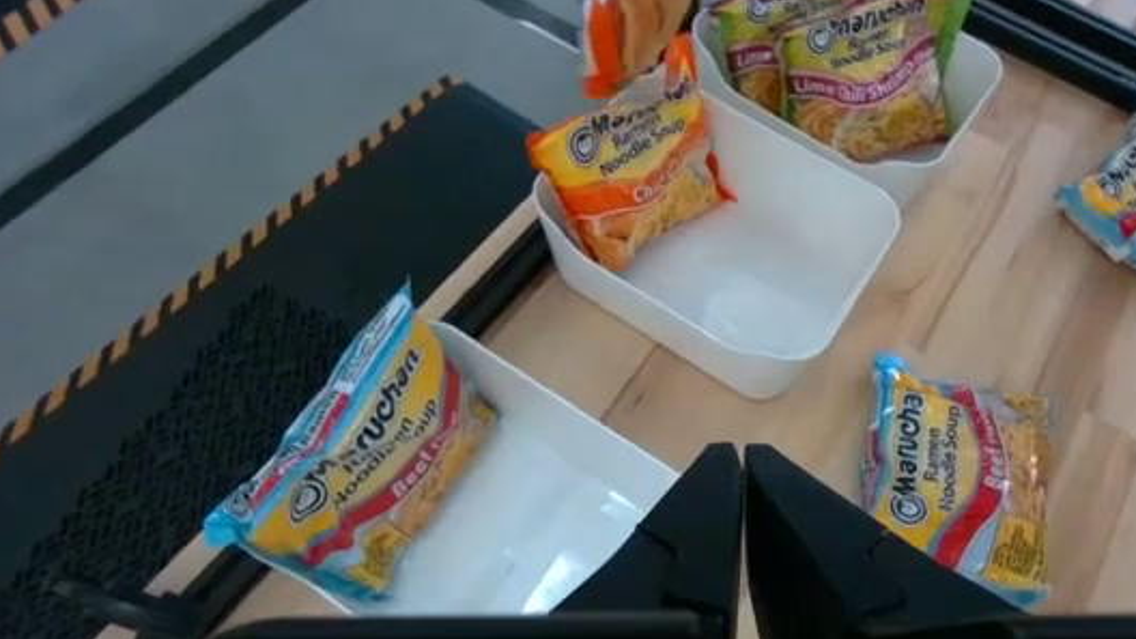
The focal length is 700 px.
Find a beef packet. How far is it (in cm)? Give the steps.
Pixel: (958, 444)
Edge pixels: (863, 477), (1045, 483)
Size in the image = √((1045 - 863)² + (483 - 477)²) = 182 px
Physical size ≈ 10.4 cm
Depth = focal length × physical size / size in the image = 700 × 10.4 / 182 = 40.0 cm
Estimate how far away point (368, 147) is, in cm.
152.0
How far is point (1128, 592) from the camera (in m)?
0.42
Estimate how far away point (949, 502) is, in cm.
39.1
